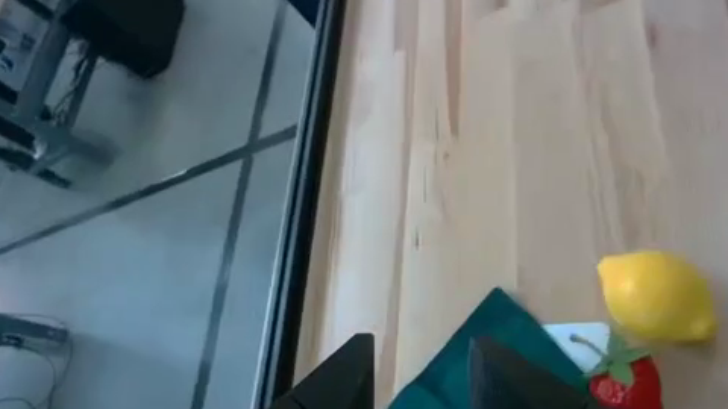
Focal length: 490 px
If I slice the image with a vertical cut through the gripper, which piece, right or left, would not contain the lemon @ 655,294?
left
Sliding the lemon @ 655,294 straight sideways out of the frame, which way is the longer trip, right or left?
left
